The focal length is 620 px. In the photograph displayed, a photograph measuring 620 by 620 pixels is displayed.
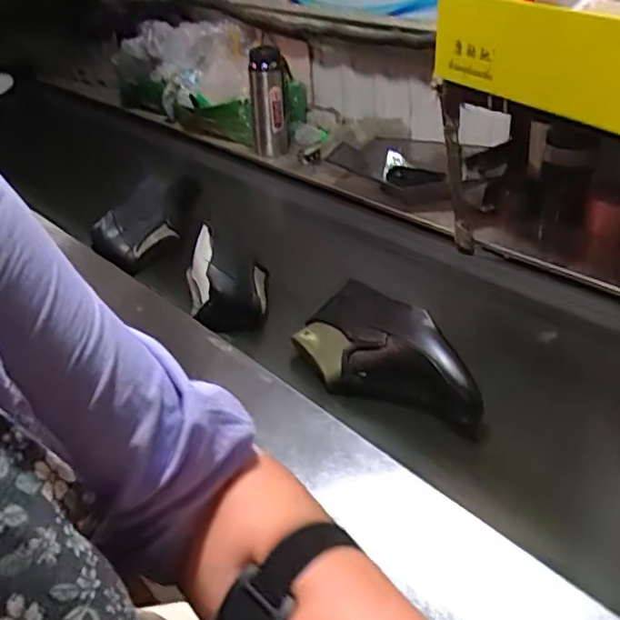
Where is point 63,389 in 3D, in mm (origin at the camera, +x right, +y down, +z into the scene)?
(-100, 32, 251)

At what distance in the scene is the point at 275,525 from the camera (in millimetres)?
300

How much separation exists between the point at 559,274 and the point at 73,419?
0.846 metres

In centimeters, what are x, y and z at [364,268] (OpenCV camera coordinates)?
(9.7, -7.4, 111.3)

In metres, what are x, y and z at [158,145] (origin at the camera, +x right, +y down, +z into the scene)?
(-0.388, -0.423, 1.584)

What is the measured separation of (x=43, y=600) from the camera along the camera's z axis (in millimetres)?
226

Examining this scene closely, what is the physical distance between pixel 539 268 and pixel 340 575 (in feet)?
2.600

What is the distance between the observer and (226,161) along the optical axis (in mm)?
1435

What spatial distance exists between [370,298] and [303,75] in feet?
2.687

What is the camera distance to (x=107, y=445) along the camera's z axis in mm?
268

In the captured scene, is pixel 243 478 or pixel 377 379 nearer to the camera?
pixel 243 478

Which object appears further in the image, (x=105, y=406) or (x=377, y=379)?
(x=377, y=379)

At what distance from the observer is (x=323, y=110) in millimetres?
1434

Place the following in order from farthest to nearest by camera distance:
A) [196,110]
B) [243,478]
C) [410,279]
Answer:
[196,110]
[410,279]
[243,478]

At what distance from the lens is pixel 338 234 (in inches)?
45.71

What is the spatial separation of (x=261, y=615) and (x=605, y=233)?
95.3 centimetres

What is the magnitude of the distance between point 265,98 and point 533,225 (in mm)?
613

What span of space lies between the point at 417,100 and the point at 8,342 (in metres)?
1.126

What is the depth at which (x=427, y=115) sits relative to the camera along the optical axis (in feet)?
3.980

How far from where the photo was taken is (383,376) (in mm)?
742

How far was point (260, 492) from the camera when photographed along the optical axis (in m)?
0.313

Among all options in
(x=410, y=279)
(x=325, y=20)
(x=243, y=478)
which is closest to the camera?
(x=243, y=478)
